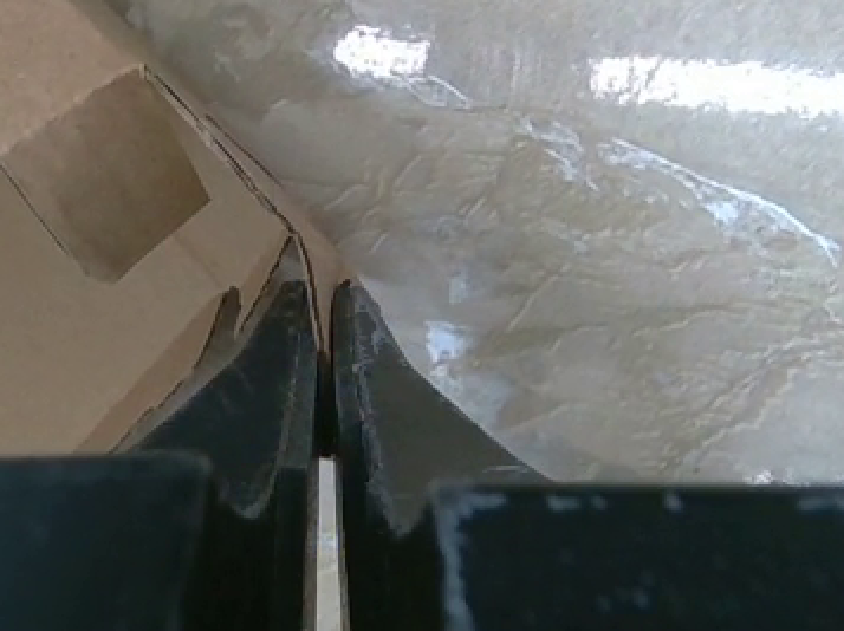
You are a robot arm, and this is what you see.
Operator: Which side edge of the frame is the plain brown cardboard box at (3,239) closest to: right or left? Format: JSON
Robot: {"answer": "left"}
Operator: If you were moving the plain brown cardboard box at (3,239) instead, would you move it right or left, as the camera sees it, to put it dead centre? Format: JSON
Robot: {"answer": "right"}
